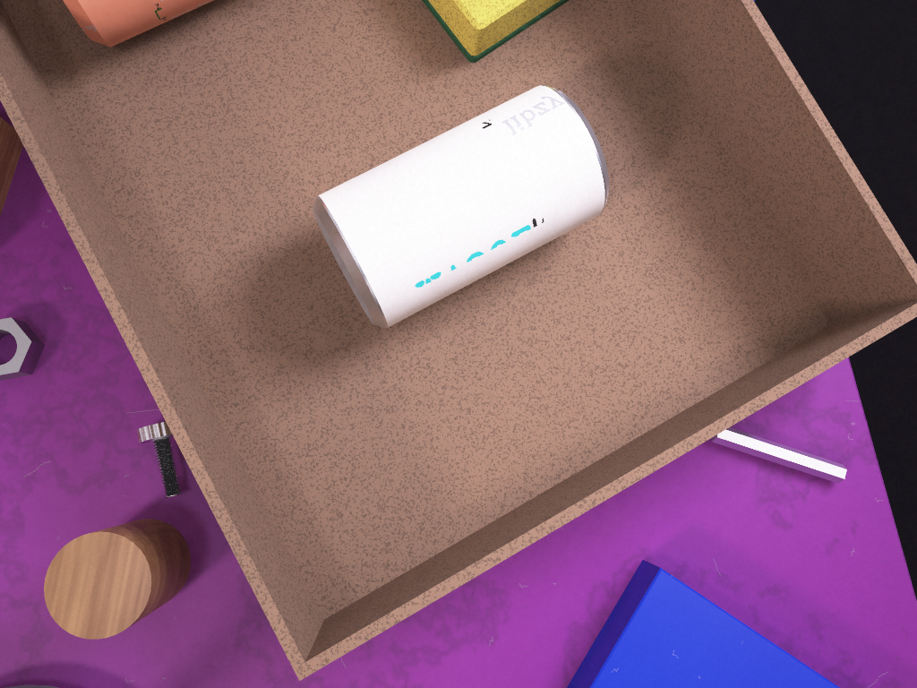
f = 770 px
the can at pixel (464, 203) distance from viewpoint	0.320 m
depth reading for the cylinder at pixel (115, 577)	0.300 m
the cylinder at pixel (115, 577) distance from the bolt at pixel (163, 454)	0.065 m
